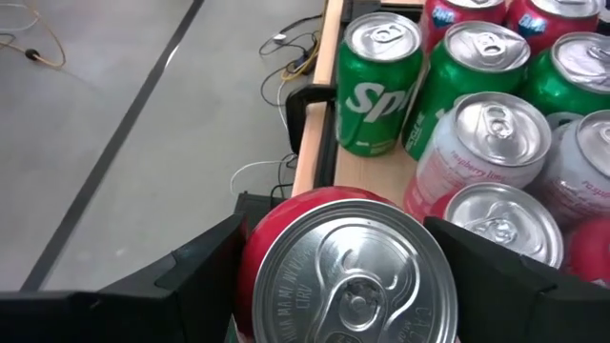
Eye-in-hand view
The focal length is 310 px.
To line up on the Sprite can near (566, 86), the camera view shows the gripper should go up.
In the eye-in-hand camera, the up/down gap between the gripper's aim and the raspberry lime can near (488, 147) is 11 millimetres up.
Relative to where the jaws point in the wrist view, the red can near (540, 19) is 86 millimetres up.
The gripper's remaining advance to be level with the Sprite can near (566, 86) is 107 millimetres.
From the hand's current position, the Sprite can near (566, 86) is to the right.
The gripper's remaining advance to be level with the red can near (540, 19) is 159 millimetres.
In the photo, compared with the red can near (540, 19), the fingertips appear lower.
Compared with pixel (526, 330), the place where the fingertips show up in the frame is higher.
